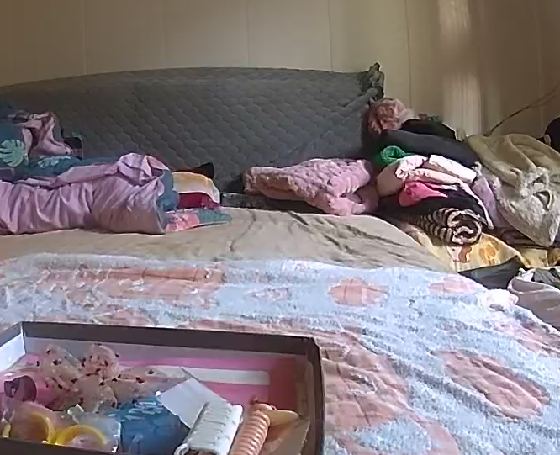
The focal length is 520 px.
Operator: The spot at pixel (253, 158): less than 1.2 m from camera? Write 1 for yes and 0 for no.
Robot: 0
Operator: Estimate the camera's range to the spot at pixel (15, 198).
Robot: 1.43 m
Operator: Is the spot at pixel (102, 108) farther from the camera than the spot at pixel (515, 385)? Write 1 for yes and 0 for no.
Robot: 1
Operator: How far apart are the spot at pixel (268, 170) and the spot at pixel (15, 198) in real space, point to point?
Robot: 0.92 m
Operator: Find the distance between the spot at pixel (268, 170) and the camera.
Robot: 1.94 m
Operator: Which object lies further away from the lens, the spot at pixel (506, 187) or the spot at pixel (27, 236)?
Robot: the spot at pixel (506, 187)
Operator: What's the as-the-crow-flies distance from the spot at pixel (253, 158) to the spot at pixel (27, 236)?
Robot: 1.07 m
